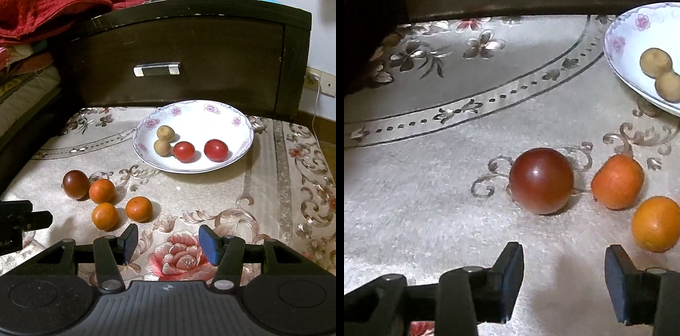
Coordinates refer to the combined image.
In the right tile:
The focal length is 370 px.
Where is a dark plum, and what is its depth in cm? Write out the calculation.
Location: (542, 181)
Edge pixels: (538, 214), (545, 147)
Apparent span = sqrt((545 - 538)**2 + (214 - 147)**2) = 67 px
Physical span ~ 4.1 cm
Depth = focal length * physical span / apparent span = 370 * 4.1 / 67 = 22.6 cm
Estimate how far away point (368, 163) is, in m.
0.263
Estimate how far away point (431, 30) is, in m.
0.372
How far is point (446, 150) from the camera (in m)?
0.274
